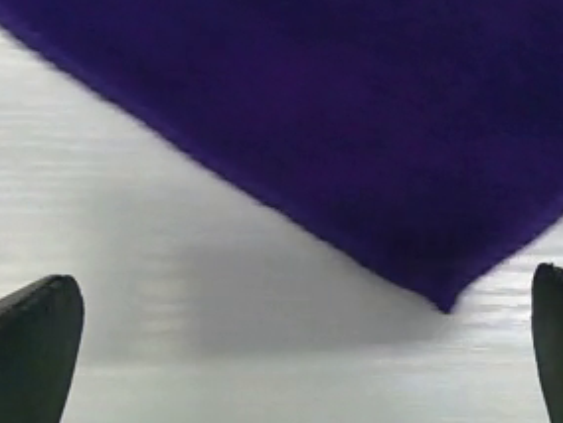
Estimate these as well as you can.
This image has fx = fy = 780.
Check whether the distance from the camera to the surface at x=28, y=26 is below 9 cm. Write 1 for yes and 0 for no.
0
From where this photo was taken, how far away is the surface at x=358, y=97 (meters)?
~0.175 m
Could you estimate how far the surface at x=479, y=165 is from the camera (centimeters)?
~18.0 cm
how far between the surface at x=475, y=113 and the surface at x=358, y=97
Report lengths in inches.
~1.1 in
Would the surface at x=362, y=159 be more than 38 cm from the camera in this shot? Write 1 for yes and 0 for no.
0
